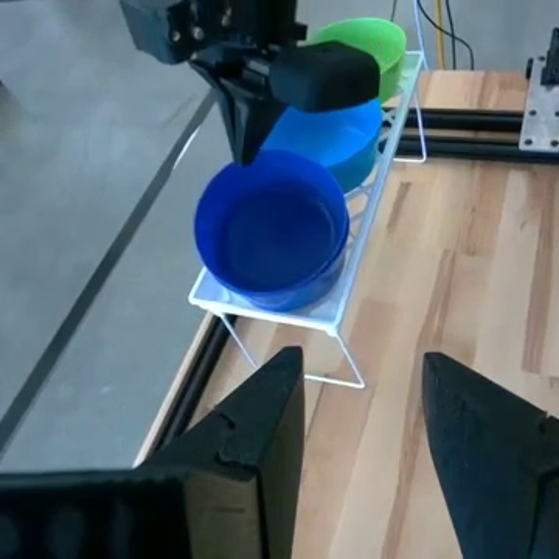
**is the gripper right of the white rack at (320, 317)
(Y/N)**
Y.

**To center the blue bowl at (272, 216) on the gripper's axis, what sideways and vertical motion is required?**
Left: 5.5 centimetres / down: 4.0 centimetres.

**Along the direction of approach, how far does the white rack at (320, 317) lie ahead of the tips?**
26.2 centimetres.

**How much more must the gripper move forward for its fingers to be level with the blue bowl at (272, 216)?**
33.8 centimetres.

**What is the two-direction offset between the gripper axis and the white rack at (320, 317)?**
Left: 1.3 centimetres / down: 10.2 centimetres.

